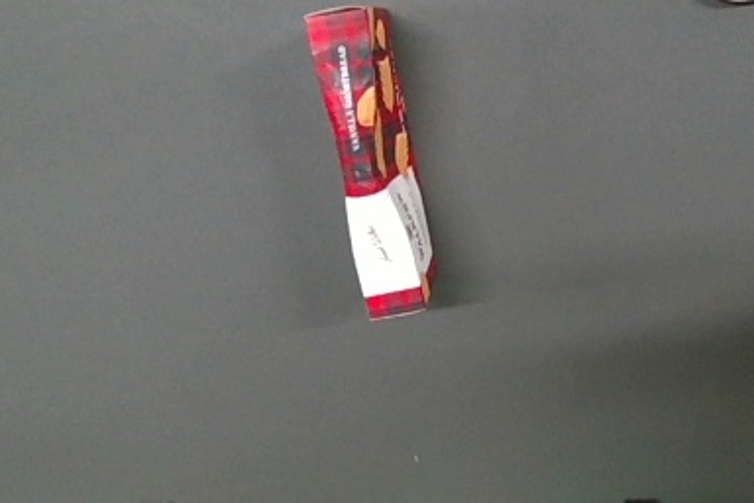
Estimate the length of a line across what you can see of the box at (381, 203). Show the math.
Physical span ≈ 21.3 cm
Opposite edges: (345, 8), (402, 313)
Span in the image = √((402 − 345)² + (313 − 8)²) = 310 px
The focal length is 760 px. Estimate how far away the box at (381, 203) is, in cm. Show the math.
Depth = focal length × physical span ÷ span in the image = 760 × 21.3 ÷ 310 = 52.2 cm
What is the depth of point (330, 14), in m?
0.499
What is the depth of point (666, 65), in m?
0.588
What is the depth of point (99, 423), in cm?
67.7
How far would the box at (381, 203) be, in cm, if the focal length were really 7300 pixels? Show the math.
Depth = focal length × physical span ÷ span in the image = 7300 × 21.3 ÷ 310 = 501.6 cm
